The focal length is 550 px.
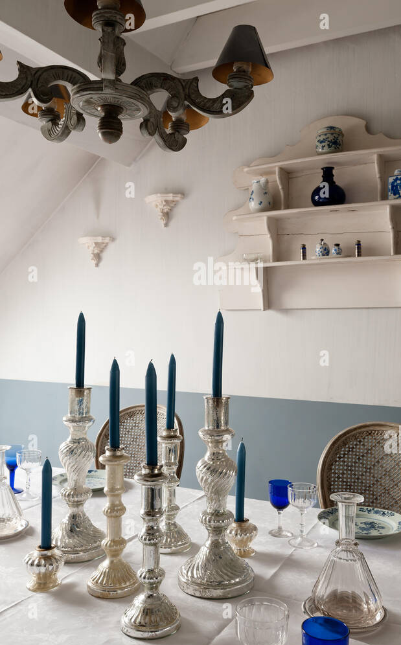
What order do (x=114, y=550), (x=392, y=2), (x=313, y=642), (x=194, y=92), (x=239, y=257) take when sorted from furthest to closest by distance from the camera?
(x=239, y=257)
(x=392, y=2)
(x=194, y=92)
(x=114, y=550)
(x=313, y=642)

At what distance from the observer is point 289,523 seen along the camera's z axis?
1.49 metres

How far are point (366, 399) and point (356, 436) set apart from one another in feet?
2.73

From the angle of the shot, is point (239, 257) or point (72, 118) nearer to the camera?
point (72, 118)

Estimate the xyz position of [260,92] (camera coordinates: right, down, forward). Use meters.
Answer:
(0.31, -1.20, 2.85)

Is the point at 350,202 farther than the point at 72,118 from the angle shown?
Yes

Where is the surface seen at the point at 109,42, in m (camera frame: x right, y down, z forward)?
(-0.19, -0.59, 1.17)

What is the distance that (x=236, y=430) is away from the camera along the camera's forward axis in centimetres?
287

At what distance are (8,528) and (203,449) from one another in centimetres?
162

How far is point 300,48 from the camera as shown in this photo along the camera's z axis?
108 inches

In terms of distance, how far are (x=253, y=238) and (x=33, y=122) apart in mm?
1228

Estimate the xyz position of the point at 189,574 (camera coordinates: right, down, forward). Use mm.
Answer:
(-20, 490, 1096)

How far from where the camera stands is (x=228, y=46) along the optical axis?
4.33 ft

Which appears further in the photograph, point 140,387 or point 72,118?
point 140,387

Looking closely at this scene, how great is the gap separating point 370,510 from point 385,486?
8.5 inches

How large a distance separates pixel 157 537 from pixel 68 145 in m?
2.65

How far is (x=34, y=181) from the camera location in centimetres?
322

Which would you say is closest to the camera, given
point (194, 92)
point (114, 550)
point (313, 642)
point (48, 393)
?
point (313, 642)

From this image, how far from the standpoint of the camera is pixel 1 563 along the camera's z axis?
123 centimetres

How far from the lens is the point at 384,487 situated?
1705mm

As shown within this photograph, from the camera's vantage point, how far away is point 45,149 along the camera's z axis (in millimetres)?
3064

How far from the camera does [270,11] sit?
262 centimetres

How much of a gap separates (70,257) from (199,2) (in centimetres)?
174
